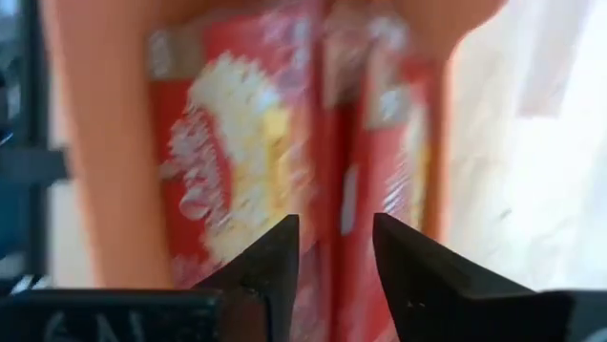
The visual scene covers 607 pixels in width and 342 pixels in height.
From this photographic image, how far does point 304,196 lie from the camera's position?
6.12 inches

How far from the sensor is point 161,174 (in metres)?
0.169

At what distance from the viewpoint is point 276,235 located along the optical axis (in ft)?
0.276

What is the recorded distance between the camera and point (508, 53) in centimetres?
25.8

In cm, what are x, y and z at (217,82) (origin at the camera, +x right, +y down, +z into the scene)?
(-4.2, -4.3, 14.9)

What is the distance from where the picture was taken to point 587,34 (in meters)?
0.267

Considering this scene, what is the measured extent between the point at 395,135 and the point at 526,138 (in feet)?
0.639

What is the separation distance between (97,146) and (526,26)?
0.324 meters

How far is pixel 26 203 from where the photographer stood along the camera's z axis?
220 mm

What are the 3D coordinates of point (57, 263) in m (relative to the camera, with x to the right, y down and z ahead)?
(-0.186, 0.070, 0.231)

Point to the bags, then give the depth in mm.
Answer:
(237,162), 156 mm

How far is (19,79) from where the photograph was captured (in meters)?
0.207

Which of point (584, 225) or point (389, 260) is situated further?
point (584, 225)

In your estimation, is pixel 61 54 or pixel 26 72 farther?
pixel 26 72

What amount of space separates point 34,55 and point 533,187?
0.416m

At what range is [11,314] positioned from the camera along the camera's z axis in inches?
1.39

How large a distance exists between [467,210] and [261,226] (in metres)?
0.209

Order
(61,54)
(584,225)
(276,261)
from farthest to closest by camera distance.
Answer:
(584,225) → (61,54) → (276,261)
